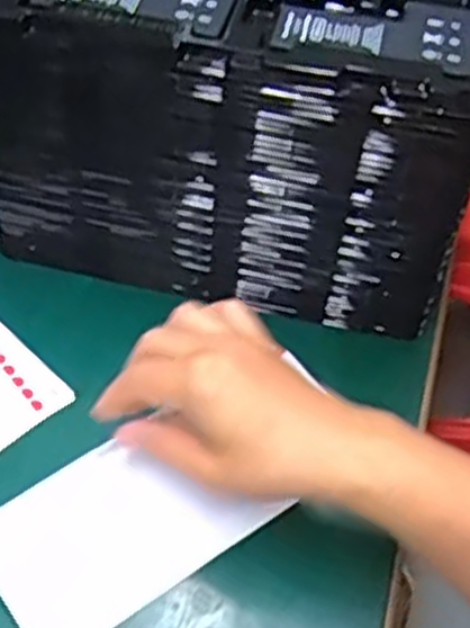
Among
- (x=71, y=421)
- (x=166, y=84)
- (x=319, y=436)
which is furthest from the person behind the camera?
(x=71, y=421)

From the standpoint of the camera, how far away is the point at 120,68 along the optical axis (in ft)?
1.50

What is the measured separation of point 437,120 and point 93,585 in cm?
28.6

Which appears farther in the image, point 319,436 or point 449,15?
point 449,15

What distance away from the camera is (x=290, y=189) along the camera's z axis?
48.5 cm

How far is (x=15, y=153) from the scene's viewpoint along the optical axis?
51.4 cm

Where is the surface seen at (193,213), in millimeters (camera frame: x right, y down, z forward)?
(-24, -59, 518)

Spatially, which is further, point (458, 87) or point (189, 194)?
point (189, 194)

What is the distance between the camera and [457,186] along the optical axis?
47.2 cm

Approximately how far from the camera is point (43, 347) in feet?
1.77

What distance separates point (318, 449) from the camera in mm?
405

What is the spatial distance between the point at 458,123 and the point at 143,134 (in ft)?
0.54

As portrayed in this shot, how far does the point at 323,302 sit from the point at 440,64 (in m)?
0.16

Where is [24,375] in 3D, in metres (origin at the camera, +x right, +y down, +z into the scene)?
(-0.124, 0.036, 0.522)

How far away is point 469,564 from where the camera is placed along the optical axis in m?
0.41

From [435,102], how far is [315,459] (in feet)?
0.59

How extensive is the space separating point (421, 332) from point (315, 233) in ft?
0.38

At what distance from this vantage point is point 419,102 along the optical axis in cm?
43.4

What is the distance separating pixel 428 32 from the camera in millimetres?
471

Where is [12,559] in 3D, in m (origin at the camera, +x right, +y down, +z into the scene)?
(-0.112, 0.124, 0.445)

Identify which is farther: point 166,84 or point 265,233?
point 265,233

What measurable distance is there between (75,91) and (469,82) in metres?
0.20

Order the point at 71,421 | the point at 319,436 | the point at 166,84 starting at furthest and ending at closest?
1. the point at 71,421
2. the point at 166,84
3. the point at 319,436
